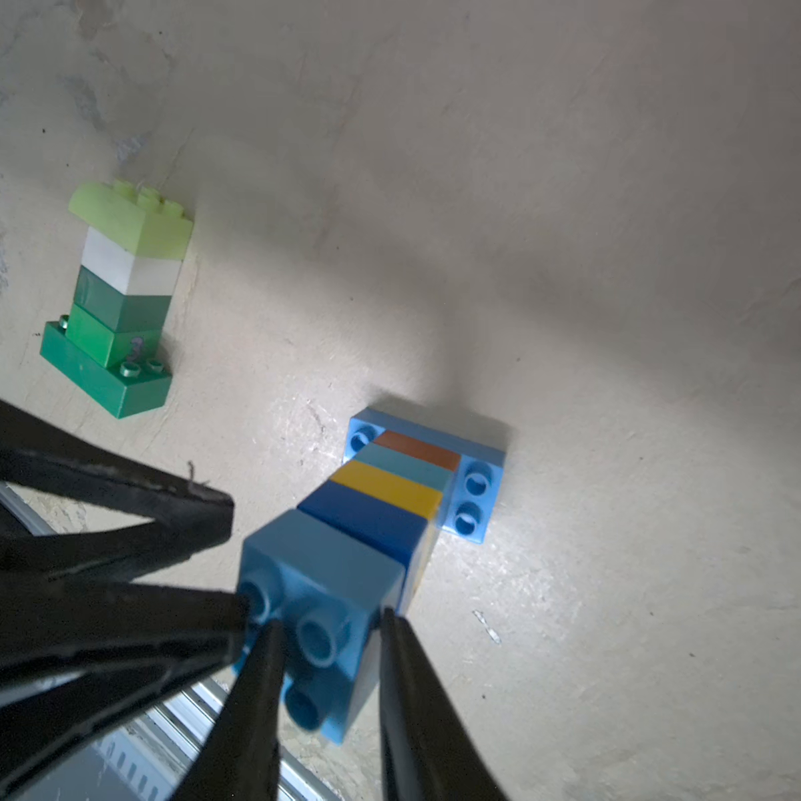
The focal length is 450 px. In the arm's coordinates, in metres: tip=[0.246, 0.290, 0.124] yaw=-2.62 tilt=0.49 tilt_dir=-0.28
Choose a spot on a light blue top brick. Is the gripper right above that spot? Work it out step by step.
Light blue top brick: pixel (326, 576)
Spot straight below the gripper: (337, 653)
Offset right in the image ~ -0.001 m
Offset up in the image ~ 0.019 m
Image right, in the arm's axes = (cos(yaw), sin(yaw)) = (cos(-2.62), sin(-2.62)) = (-0.867, -0.498)
Image up, in the arm's axes = (-sin(yaw), cos(yaw)) = (0.498, -0.867)
Move = offset right * image right + offset up * image up = -0.001 * (-0.867, -0.498) + 0.019 * (0.498, -0.867) = (0.010, -0.016) m
Target = tip + move = (0.246, 0.290) + (0.010, -0.016) = (0.256, 0.274) m
Length of the move = sqrt(0.010**2 + (-0.016)**2) = 0.019 m
Lined up (within 0.02 m)? 0.019 < 0.02, so yes
